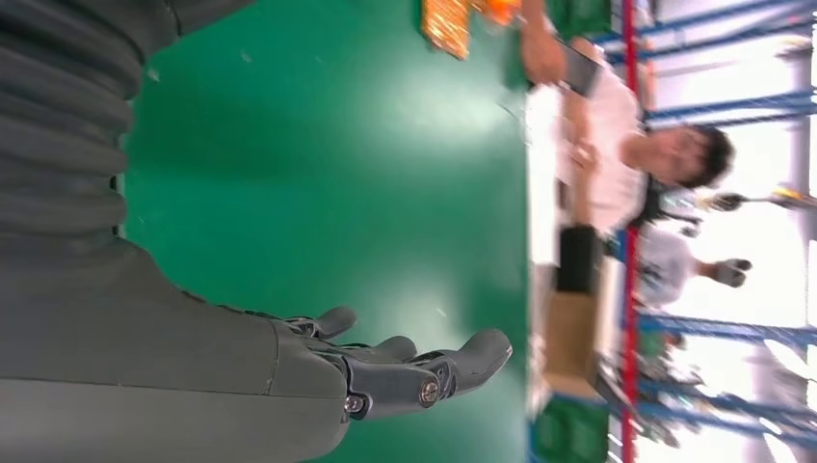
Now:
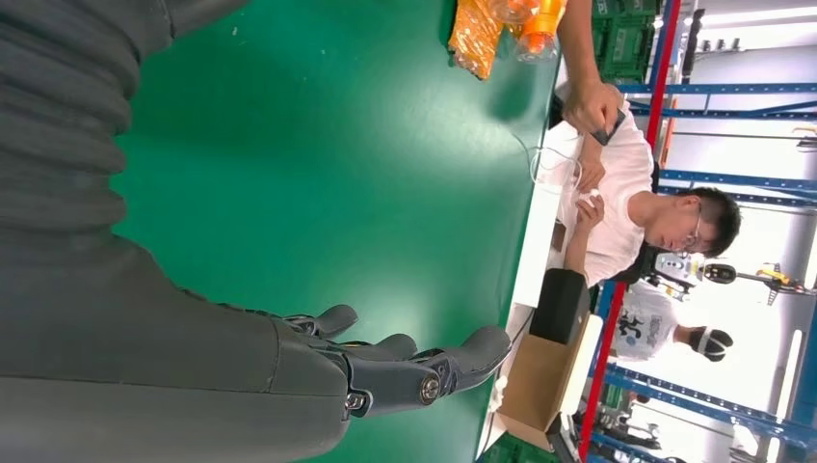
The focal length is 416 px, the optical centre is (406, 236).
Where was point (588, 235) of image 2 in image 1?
[588, 188]
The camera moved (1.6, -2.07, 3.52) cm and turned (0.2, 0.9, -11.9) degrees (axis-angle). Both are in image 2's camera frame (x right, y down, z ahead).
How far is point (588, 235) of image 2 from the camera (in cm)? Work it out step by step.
Same point in image 1: (588, 188)
Lens distortion: small
Without the rotation = (588, 188) rotated by (-0.2, -0.9, 11.9) degrees = (586, 227)
Parallax in y = 227 - 235 = -8 px, too small to triangulate
Depth by eye: about 119.6 cm
